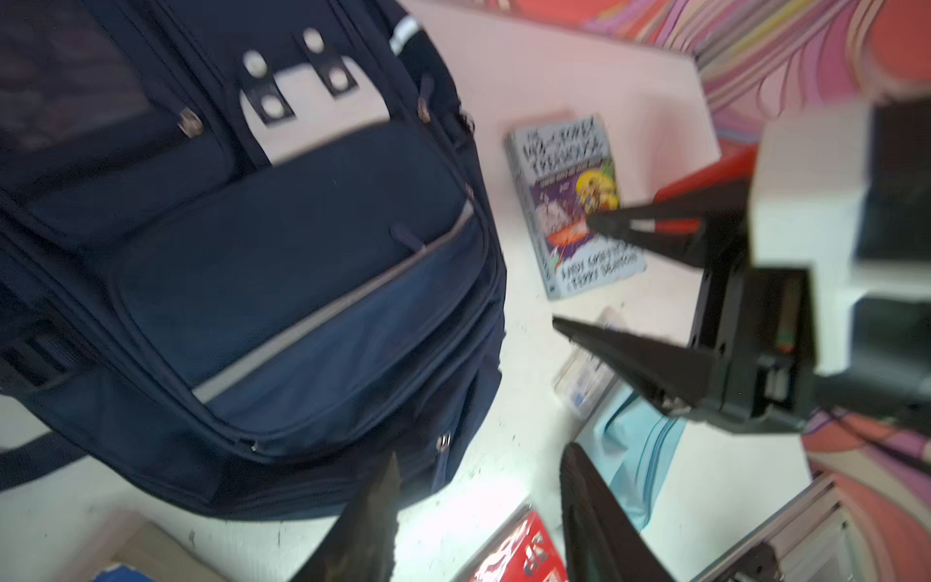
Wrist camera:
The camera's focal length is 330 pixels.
the metal zipper slider seen at (192, 126) distance (gripper tips) ... 0.293 m
the backpack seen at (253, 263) distance (gripper tips) ... 0.216 m
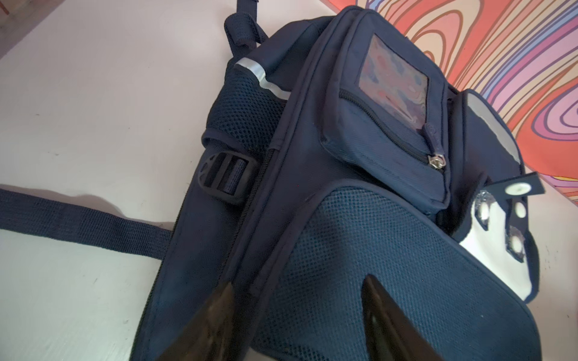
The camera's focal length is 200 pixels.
the backpack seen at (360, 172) distance (gripper tips) ... 0.084 m
the black buckle distance (gripper tips) ... 0.083 m
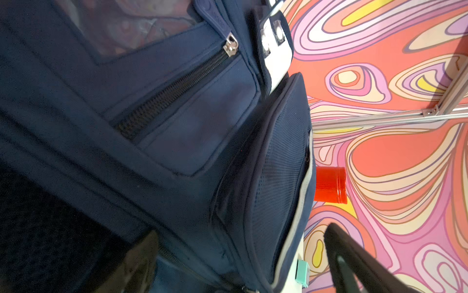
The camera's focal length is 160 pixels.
the zip teeth seen at (137, 120) distance (gripper tips) ... 0.079 m
the navy backpack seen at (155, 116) distance (gripper tips) ... 0.076 m
